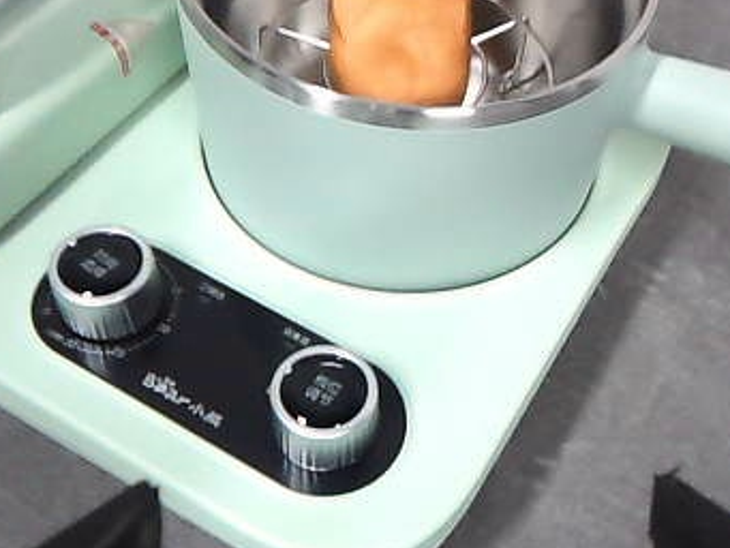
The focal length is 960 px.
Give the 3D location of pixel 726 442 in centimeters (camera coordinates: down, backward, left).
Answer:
(6.4, -36.3, -13.8)

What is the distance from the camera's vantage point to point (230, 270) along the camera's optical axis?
0.339m

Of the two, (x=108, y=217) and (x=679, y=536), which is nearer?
(x=679, y=536)

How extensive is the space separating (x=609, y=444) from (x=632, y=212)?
88 millimetres

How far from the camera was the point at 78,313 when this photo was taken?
307 mm

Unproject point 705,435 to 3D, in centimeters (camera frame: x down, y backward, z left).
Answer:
(6.2, -36.5, -13.0)

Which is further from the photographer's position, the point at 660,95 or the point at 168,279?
the point at 168,279

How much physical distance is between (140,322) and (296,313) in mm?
51

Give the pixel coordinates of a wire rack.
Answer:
[497, 46]

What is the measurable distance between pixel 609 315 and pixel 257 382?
0.536ft

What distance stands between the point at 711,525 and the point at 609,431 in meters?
0.270

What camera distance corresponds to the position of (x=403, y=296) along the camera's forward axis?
0.334 metres

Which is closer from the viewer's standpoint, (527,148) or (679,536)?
(679,536)

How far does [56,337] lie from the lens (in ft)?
1.034

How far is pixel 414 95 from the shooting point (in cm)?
31.3

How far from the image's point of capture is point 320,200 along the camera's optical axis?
0.996ft

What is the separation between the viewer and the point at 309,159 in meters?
0.289

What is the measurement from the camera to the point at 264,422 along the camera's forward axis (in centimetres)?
29.9
